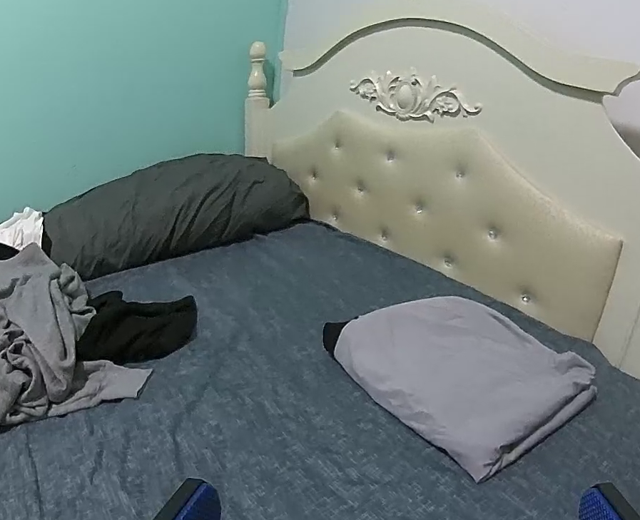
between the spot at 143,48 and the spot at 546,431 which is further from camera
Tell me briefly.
The spot at 143,48, I'd say.
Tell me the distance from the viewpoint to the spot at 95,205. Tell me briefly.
Roughly 105.8 cm.
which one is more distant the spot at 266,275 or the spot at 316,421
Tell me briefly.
The spot at 266,275, by depth.
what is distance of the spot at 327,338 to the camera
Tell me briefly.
Depth: 70.9 cm.
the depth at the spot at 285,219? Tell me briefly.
About 121.4 cm.
